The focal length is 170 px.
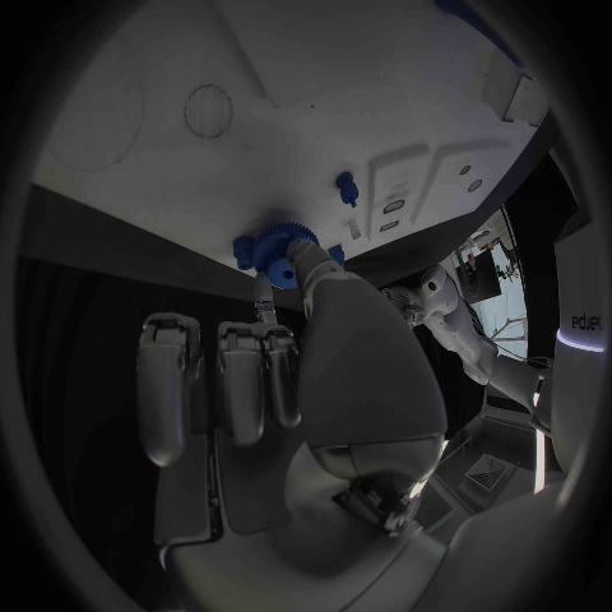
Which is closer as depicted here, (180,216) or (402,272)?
(180,216)

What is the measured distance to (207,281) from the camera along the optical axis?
0.682ft

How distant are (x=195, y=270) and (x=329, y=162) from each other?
0.167m

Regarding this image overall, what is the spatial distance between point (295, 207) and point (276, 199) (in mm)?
20

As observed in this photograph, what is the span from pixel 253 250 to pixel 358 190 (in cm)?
10.4

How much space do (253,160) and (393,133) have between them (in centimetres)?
9.4

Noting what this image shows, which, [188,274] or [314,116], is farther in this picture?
[188,274]

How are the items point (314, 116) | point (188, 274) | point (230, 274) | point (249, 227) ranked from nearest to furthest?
point (314, 116) < point (249, 227) < point (188, 274) < point (230, 274)

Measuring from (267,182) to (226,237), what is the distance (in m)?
0.059

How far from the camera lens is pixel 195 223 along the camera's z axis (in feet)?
0.362

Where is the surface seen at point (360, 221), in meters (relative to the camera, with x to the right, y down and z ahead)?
(0.065, -0.076, 0.178)

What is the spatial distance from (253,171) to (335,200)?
3.09 inches

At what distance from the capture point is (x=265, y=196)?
0.115 m

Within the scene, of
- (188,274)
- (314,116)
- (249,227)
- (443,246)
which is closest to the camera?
(314,116)

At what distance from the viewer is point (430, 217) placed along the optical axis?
193 millimetres

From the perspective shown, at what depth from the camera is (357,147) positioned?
0.092 metres

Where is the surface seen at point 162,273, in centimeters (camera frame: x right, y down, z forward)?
(-15.7, -2.9, 15.1)

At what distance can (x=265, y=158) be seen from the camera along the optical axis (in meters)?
0.087

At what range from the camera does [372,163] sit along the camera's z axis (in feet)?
0.344

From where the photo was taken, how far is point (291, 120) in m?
0.069

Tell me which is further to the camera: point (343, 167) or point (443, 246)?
point (443, 246)

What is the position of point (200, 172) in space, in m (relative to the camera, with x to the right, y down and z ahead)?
(-0.059, -0.062, 0.078)

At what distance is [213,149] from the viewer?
69 millimetres
